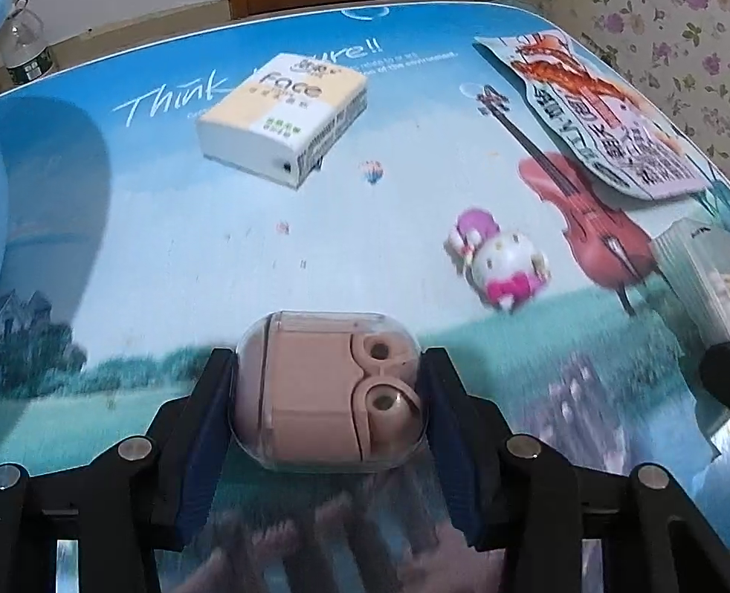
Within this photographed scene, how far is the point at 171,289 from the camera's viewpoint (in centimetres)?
14.2

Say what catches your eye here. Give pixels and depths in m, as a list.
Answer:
- earbud case (327, 392): 0.099 m

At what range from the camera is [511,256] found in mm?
137

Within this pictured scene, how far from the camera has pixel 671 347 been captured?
0.14 m

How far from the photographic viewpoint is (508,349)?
138 millimetres

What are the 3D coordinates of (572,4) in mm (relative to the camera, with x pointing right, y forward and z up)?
(674, 1105, 877)

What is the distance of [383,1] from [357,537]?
5.687ft

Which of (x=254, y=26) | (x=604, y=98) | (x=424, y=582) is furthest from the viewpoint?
(x=254, y=26)

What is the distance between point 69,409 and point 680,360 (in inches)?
8.09

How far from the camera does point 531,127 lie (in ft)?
0.66

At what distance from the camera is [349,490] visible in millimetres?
113

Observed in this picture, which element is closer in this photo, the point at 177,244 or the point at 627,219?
the point at 177,244

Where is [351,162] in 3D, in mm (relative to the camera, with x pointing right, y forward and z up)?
(-5, 180, 54)

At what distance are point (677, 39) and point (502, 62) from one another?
3.442ft

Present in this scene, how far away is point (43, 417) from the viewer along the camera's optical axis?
0.11 m

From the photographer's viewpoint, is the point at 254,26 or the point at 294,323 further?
the point at 254,26

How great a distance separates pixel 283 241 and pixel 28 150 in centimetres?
15.3

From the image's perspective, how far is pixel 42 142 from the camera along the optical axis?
0.18 m
